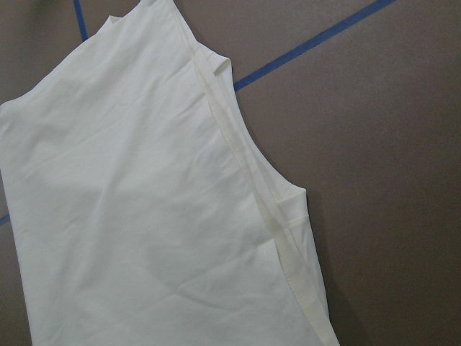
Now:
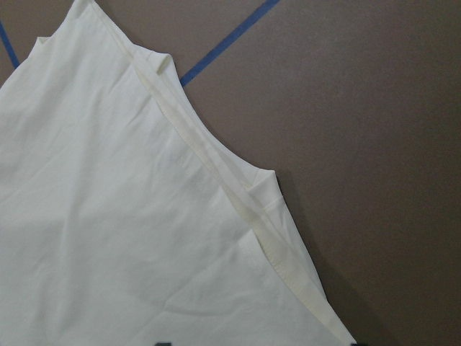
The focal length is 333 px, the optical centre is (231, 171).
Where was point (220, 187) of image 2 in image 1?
[251, 193]
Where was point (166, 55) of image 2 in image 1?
[226, 59]
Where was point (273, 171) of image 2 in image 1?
[304, 190]
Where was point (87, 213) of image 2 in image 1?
[124, 189]
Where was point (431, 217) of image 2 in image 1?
[446, 267]
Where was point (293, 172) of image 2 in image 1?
[323, 195]
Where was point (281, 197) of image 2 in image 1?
[307, 215]
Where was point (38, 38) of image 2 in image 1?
[110, 17]
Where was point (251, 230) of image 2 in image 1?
[273, 239]
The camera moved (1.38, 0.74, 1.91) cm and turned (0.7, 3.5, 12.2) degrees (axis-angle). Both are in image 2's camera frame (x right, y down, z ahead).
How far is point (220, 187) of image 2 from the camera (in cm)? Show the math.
Match in image 1: (251, 193)
Lens distortion: small
With the camera's turn undone = (251, 193) rotated by (-0.7, -3.5, -12.2) degrees = (235, 194)
Disparity in x = 235 - 220 = 15 px
Pixels from centre = 235 - 231 = 4 px
Depth = (focal length × move right - pixels from centre × move ahead) / disparity = (333 × 1.38 - 4 × 1.91) / 15 = (459.54 - 7.64) / 15 = 451.9 / 15 = 30.1 cm
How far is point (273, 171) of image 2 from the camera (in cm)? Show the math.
Match in image 1: (304, 190)
Lens distortion: small
With the camera's turn undone = (304, 190) rotated by (-0.7, -3.5, -12.2) degrees = (286, 180)
Disparity in x = 286 - 273 = 13 px
Pixels from centre = 286 - 231 = 55 px
Depth = (focal length × move right - pixels from centre × move ahead) / disparity = (333 × 1.38 - 55 × 1.91) / 13 = (459.54 - 105.05) / 13 = 354.49 / 13 = 27.3 cm
